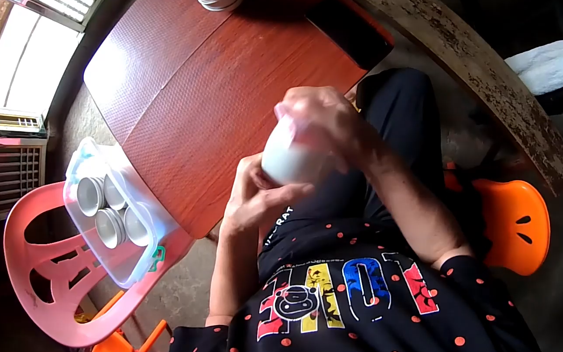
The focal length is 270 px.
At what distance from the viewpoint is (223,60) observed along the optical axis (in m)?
0.505

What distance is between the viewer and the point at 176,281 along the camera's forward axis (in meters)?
1.203

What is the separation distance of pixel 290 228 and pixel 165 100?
383mm

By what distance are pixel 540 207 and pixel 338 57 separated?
62.2 cm

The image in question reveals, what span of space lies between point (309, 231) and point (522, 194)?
56.5 cm

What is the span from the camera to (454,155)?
0.968 metres

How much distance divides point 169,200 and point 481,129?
1.176m

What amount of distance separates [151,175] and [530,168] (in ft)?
3.039

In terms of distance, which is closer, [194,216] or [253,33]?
[253,33]

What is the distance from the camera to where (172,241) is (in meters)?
0.635

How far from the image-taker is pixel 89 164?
58.4 centimetres

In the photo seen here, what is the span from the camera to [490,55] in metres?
0.428

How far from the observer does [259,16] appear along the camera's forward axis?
0.482 metres

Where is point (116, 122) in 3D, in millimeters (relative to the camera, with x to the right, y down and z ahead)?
(-418, -125, 569)

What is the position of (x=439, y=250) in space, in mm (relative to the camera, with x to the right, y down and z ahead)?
(214, 106, 313)

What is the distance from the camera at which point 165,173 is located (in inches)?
21.72

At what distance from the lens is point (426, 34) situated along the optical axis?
1.478ft

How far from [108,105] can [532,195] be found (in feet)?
3.638

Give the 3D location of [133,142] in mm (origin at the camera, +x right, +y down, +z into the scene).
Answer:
(-352, -74, 563)
